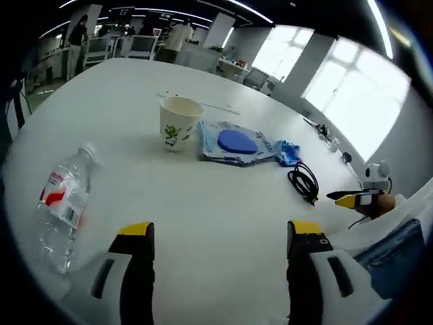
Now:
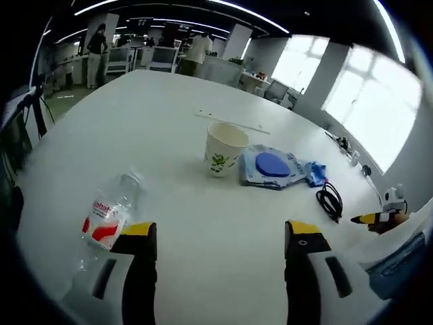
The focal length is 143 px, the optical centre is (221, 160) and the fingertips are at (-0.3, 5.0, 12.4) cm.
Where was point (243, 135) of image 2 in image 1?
[200, 108]
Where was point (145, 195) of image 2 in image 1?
[99, 169]
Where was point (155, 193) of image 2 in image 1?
[109, 168]
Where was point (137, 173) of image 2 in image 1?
[91, 147]
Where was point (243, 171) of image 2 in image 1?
[201, 145]
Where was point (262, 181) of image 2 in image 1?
[223, 156]
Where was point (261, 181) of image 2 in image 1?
[221, 157]
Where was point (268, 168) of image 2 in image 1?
[232, 144]
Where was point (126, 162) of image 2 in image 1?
[86, 141]
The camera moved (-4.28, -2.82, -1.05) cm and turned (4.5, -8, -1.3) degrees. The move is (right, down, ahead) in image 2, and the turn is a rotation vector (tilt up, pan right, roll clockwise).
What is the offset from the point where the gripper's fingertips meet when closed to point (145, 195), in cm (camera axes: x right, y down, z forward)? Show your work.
Match in image 1: (99, 169)
Lens distortion: too large to triangulate
Depth ≈ 19.0 cm
Right of the camera ≈ -11.5 cm
Down from the camera ≈ 5.2 cm
From the fingertips = (right, down, depth) - fingertips = (-11.5, 5.2, 19.0) - (-0.3, 5.0, 12.4) = (-11.2, 0.2, 6.6) cm
Between the fingers? no
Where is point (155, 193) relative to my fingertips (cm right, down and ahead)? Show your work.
Match in image 1: (109, 168)
Lens distortion: too large to triangulate
Depth ≈ 19.8 cm
Right of the camera ≈ -10.1 cm
Down from the camera ≈ 5.1 cm
From the fingertips = (right, down, depth) - fingertips = (-10.1, 5.1, 19.8) - (-0.3, 5.0, 12.4) = (-9.8, 0.1, 7.4) cm
Between the fingers? no
